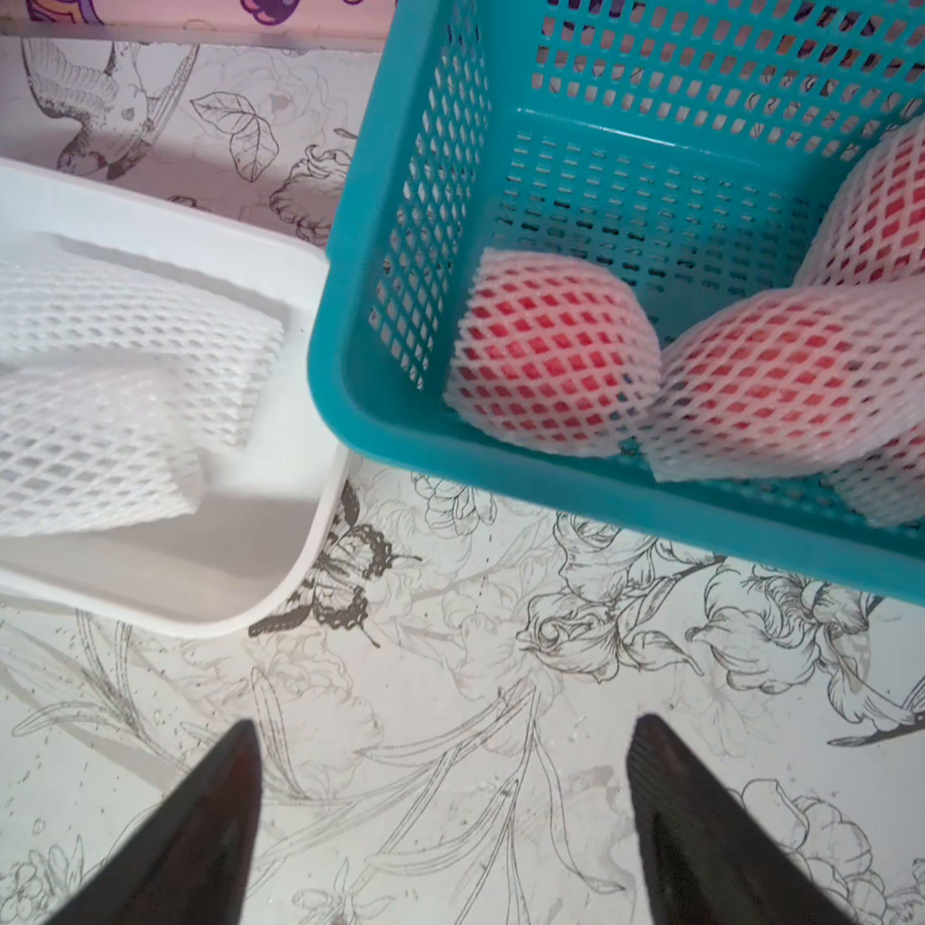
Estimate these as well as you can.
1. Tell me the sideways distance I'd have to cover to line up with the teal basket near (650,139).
0.119 m to the right, roughly.
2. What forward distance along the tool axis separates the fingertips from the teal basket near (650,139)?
Estimated 0.290 m.
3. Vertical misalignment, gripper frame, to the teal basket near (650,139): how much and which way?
Moving 0.105 m up aligns it.
